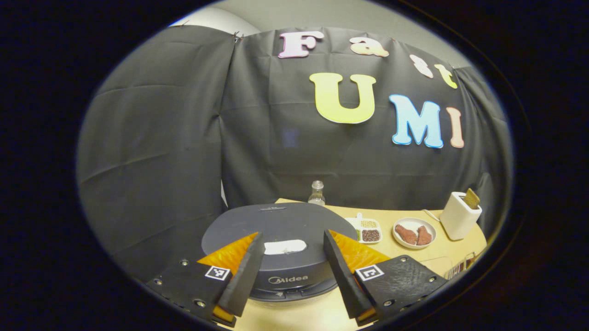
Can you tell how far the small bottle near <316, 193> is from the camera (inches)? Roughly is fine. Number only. 20
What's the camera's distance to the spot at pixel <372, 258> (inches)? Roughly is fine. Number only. 3
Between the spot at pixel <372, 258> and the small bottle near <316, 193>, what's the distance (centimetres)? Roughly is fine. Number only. 43
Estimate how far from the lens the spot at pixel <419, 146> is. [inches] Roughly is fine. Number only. 23
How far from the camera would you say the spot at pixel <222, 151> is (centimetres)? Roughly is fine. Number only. 80
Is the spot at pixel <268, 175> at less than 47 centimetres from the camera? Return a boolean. False
